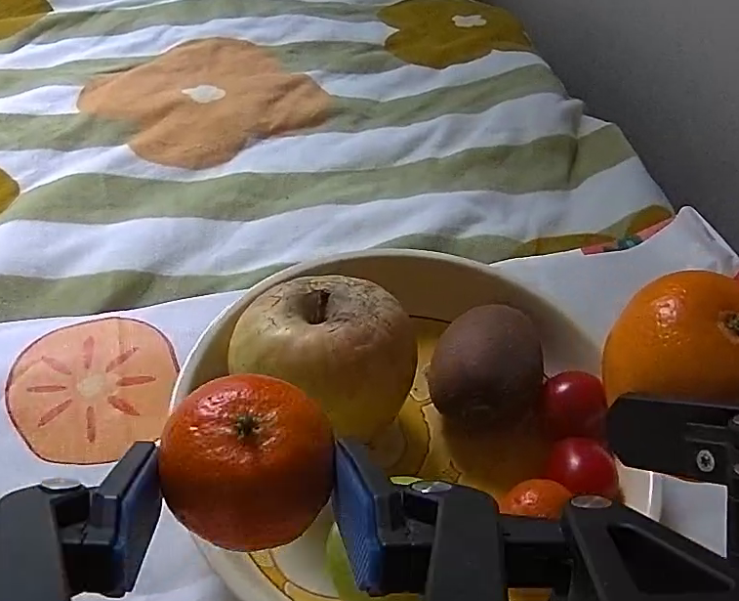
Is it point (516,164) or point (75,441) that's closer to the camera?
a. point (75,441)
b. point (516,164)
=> a. point (75,441)
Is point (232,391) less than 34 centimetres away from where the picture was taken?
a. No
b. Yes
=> b. Yes
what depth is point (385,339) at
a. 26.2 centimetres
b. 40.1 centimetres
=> a. 26.2 centimetres
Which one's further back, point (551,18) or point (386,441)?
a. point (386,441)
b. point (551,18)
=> b. point (551,18)
